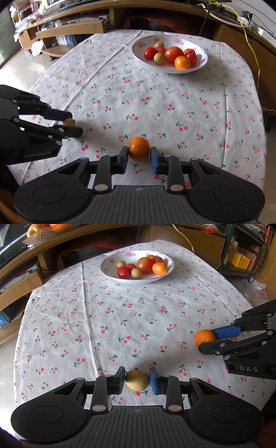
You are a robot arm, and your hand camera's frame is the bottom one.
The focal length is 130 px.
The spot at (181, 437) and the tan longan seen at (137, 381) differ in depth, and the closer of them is the spot at (181, 437).
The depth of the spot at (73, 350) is 19.1 centimeters.
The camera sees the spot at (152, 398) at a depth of 15.5 centimeters.
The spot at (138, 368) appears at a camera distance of 17.7 centimeters.
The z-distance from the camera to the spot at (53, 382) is 16.1 centimeters.
